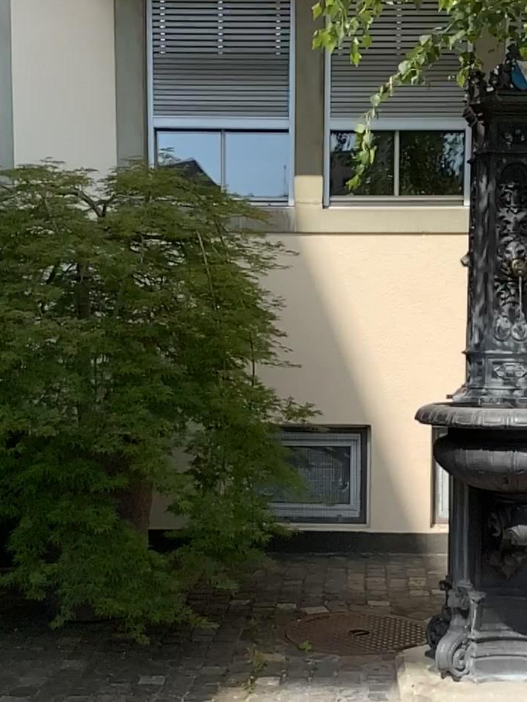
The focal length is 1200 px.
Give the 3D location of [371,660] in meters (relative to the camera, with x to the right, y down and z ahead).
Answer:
(0.41, 1.17, 4.43)

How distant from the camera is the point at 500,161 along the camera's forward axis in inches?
154

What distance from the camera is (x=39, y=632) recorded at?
4817 mm

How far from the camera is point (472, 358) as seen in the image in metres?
3.93

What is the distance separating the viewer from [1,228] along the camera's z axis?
14.6ft

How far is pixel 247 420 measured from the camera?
467cm

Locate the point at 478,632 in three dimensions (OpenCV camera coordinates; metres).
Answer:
(0.72, 0.94, 3.93)

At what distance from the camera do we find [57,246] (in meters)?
4.47

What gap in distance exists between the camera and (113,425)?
4362mm

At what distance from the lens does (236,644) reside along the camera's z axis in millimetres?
4654

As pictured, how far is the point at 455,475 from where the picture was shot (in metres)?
3.55
